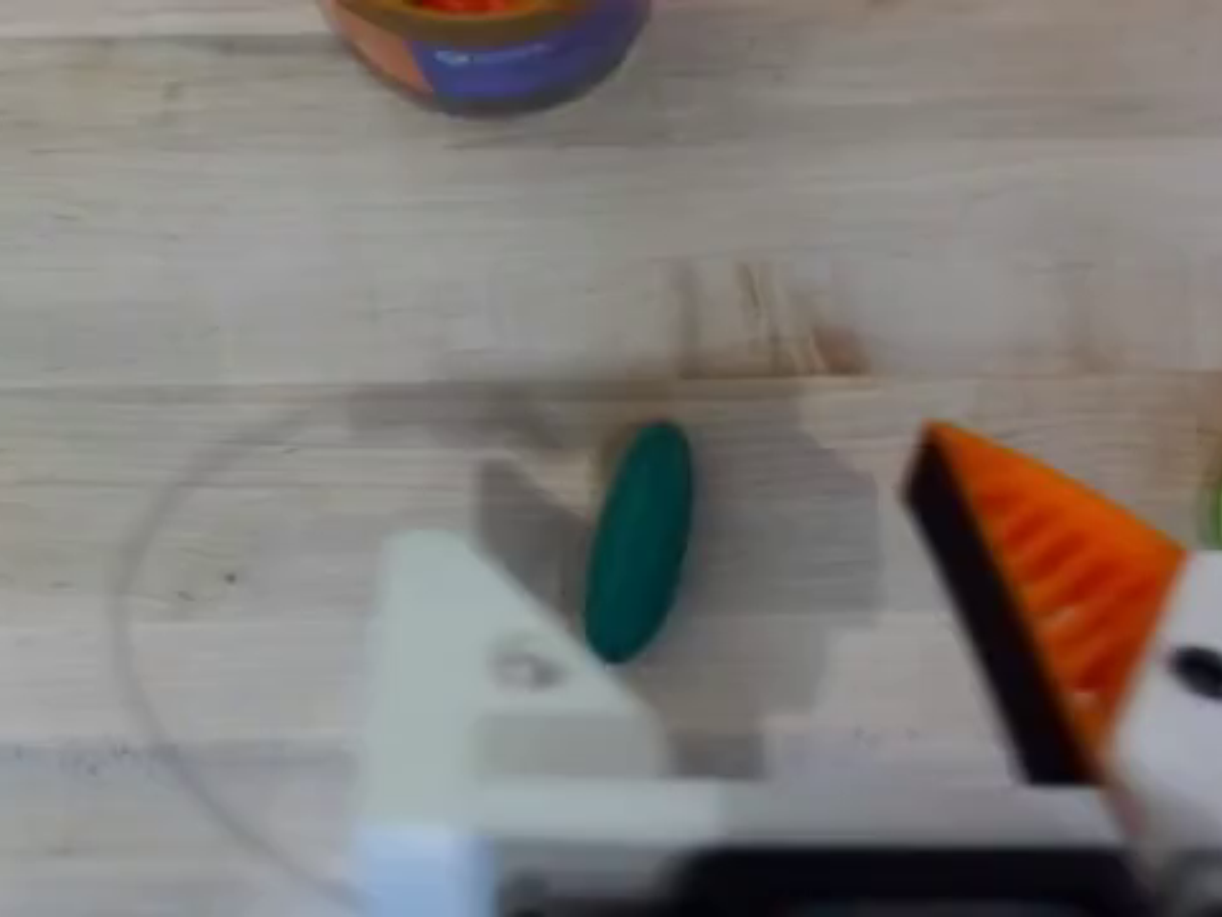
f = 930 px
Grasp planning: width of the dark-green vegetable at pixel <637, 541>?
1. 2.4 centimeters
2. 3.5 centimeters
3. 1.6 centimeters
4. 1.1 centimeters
2
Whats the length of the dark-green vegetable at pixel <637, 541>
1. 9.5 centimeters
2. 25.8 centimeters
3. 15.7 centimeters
1
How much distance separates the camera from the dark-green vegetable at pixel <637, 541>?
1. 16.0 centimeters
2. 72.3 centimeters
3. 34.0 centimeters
3
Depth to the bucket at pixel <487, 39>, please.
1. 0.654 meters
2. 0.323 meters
2
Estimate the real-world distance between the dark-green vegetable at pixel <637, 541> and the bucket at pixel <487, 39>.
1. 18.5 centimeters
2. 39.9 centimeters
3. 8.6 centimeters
1
